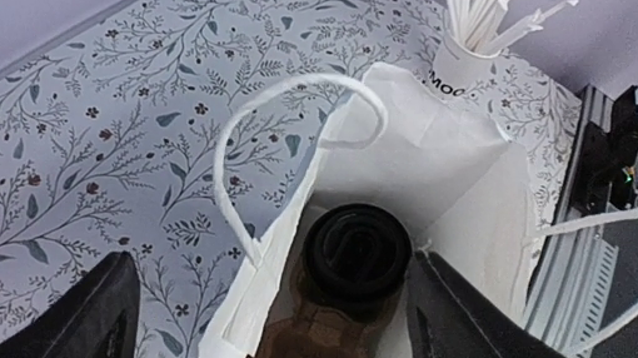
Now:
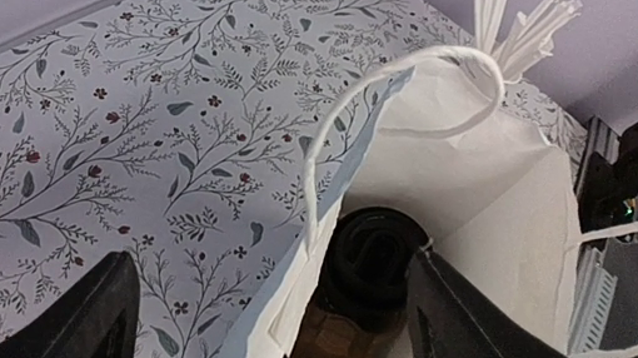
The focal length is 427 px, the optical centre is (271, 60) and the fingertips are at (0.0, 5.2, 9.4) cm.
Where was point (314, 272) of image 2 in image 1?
[269, 280]
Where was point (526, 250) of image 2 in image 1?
[490, 244]
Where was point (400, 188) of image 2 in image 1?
[376, 184]
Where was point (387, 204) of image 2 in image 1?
[364, 200]
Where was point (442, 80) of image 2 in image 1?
[396, 85]
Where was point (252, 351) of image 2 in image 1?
[204, 354]
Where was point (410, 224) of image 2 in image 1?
[387, 219]
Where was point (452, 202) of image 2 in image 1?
[423, 196]
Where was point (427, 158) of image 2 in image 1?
[395, 156]
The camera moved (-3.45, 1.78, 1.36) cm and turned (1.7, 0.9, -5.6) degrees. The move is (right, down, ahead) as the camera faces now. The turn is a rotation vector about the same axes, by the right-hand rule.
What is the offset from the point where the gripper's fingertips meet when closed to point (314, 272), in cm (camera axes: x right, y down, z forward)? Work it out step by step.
Same point in image 1: (269, 280)
Lens distortion: too large to triangulate
Depth by eye ≈ 17.8 cm
Right of the camera ≈ 2.0 cm
Down from the camera ≈ 9.6 cm
From the fingertips = (right, down, depth) - fingertips = (2.0, 9.6, 17.8) - (0.0, 5.2, 9.4) = (2.0, 4.4, 8.4) cm
Between the fingers? no
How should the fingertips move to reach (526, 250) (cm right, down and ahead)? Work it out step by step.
Same point in image 1: (490, 244)
Lens distortion: too large to triangulate
Depth by eye ≈ 20.3 cm
Right of the camera ≈ 14.9 cm
Down from the camera ≈ 11.2 cm
From the fingertips = (right, down, depth) - fingertips = (14.9, 11.2, 20.3) - (0.0, 5.2, 9.4) = (14.9, 6.0, 10.9) cm
Between the fingers? no
